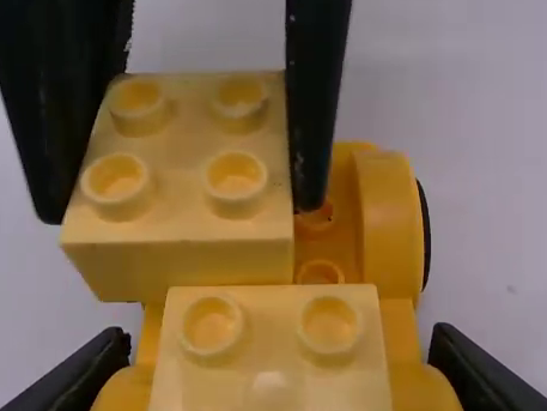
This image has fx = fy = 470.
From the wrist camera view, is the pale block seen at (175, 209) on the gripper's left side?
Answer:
Yes
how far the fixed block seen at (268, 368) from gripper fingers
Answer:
33 mm
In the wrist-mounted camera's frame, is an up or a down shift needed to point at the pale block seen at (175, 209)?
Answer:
Up
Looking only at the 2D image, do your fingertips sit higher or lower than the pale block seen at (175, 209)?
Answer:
Lower
